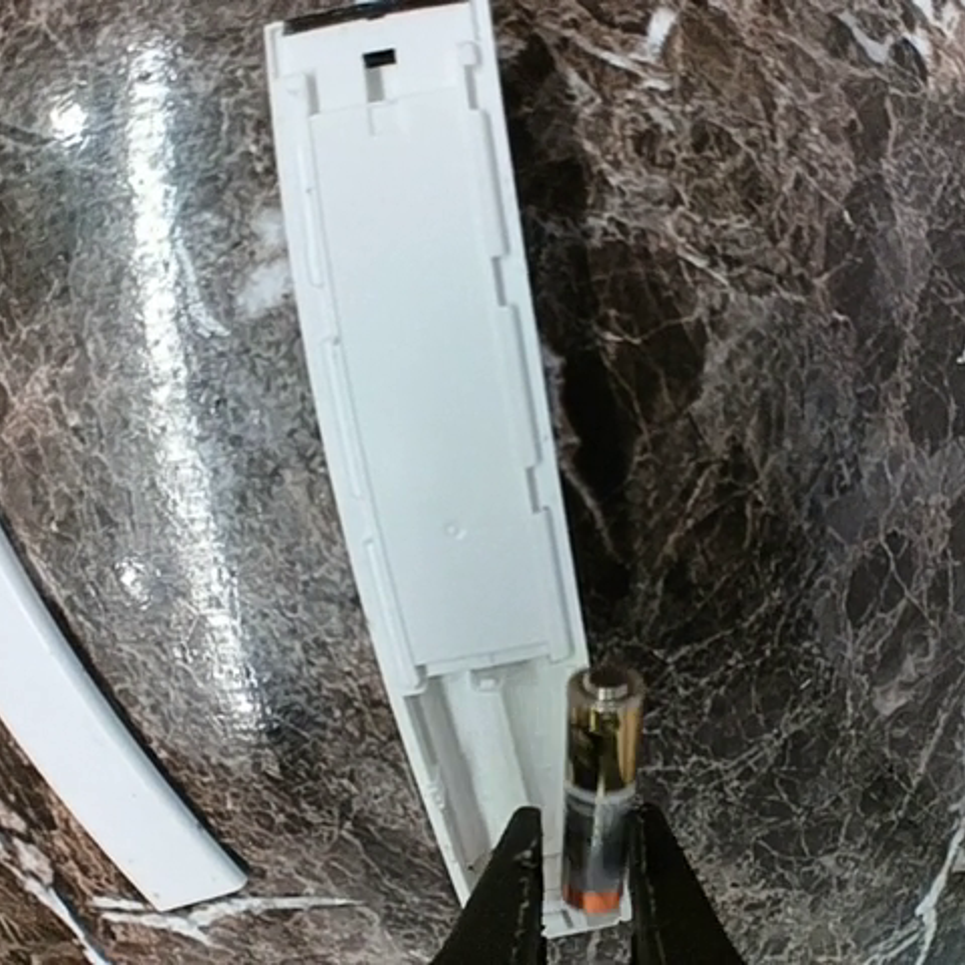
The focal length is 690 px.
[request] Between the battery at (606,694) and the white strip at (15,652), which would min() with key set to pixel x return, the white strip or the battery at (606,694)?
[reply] the white strip
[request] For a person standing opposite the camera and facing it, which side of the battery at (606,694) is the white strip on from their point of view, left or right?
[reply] right
